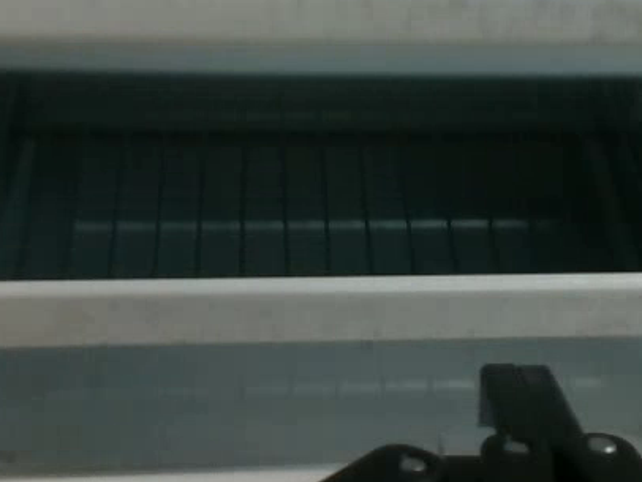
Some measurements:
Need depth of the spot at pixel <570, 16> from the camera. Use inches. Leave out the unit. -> 9.6
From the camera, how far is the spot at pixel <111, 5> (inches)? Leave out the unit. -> 9.3
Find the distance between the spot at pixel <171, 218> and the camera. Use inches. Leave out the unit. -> 22.5
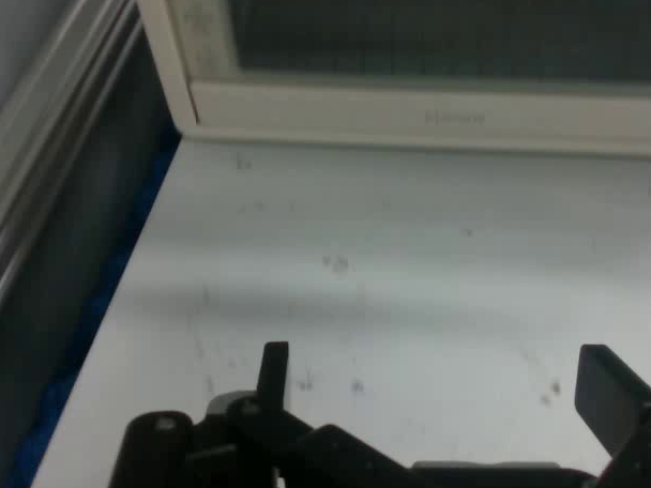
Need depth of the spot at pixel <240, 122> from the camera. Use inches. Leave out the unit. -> 19.0
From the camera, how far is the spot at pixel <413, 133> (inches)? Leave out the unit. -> 18.8
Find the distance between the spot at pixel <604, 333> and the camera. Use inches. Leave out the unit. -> 15.7
